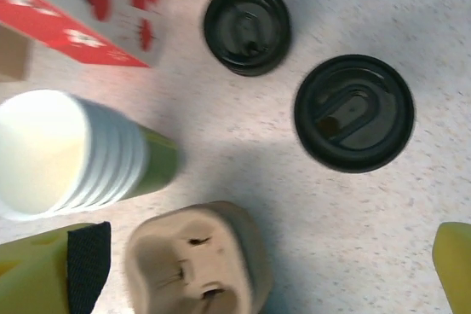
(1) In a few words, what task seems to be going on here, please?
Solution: Handling disposable cups and lids
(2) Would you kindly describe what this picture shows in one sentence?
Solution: Two round black lids, a stack of paper cups, a beige moulded holder and part of a red and white box sit on a speckled light surface, with yellow-green gripper fingers at the edges.
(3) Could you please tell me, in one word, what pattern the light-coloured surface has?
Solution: Speckled
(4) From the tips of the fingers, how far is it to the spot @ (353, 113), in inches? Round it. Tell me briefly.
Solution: The spot @ (353, 113) sits 6 inches from the gripper's fingertips.
